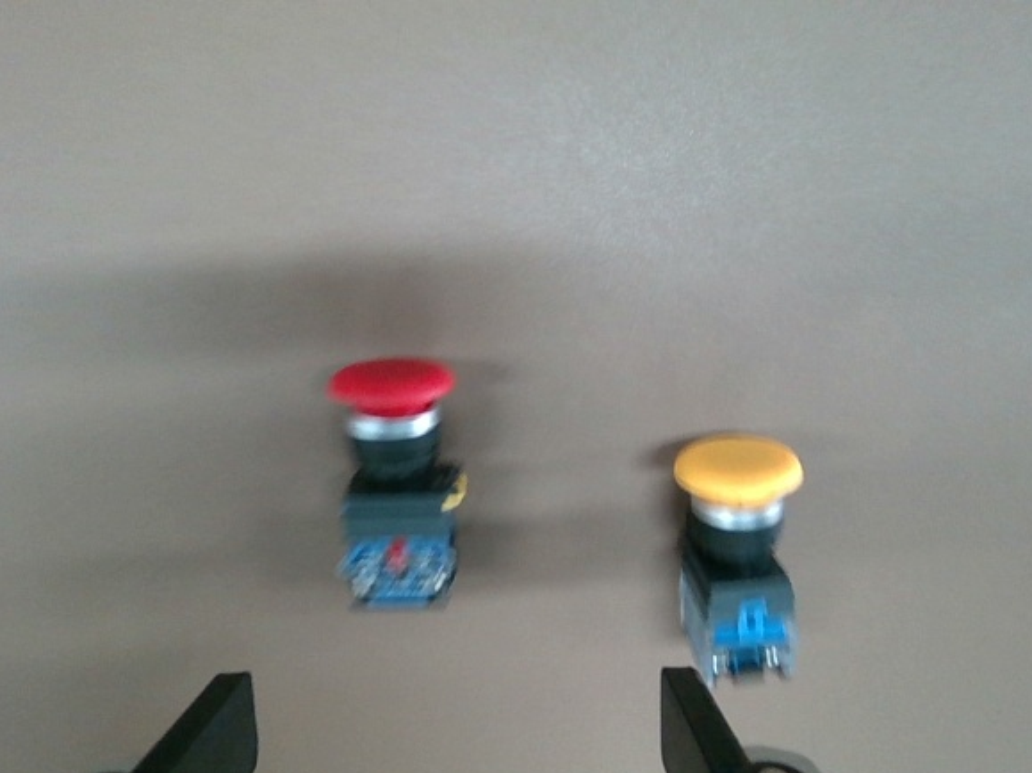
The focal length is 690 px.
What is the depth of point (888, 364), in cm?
23.5
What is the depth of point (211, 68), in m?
0.206
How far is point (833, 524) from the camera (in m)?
0.251
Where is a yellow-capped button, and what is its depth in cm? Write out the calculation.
Position in the image: (731, 471)
Endpoints: (674, 471), (801, 471)
Span in the image = 801 - 674 = 127 px
Actual span ≈ 3.8 cm
Depth = focal length · actual span / span in the image = 690 · 3.8 / 127 = 20.6 cm
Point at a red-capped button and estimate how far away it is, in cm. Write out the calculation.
Position in the image: (378, 387)
Endpoints: (328, 388), (451, 388)
Span in the image = 451 - 328 = 123 px
Actual span ≈ 3.8 cm
Depth = focal length · actual span / span in the image = 690 · 3.8 / 123 = 21.3 cm
